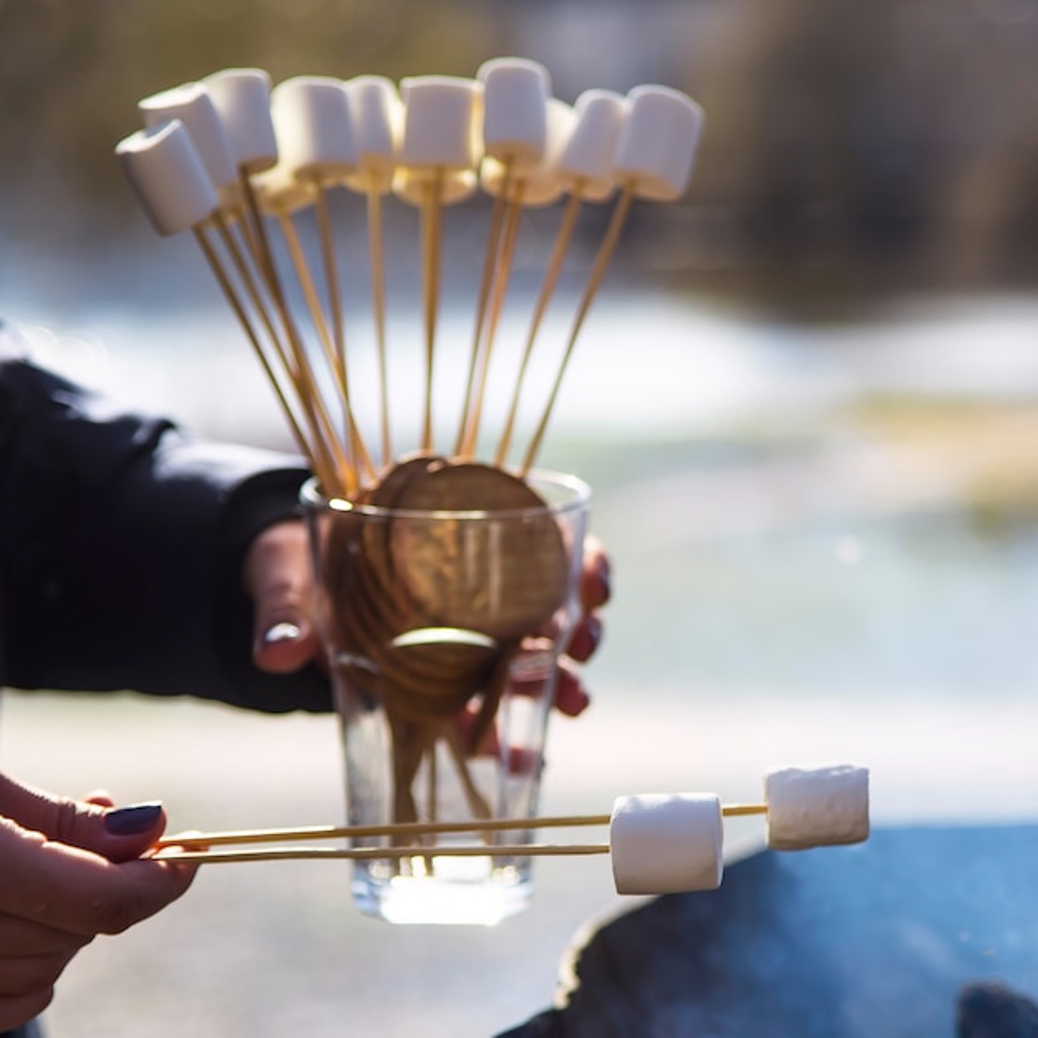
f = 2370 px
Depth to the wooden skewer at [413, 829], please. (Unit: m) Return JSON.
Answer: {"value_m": 0.636}
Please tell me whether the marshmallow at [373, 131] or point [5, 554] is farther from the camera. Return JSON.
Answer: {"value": "point [5, 554]"}
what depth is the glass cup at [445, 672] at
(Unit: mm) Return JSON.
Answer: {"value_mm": 724}
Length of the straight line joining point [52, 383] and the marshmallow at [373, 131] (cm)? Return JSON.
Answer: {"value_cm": 22.1}
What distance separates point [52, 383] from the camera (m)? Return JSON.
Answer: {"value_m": 0.927}
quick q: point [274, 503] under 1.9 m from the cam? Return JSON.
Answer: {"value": true}
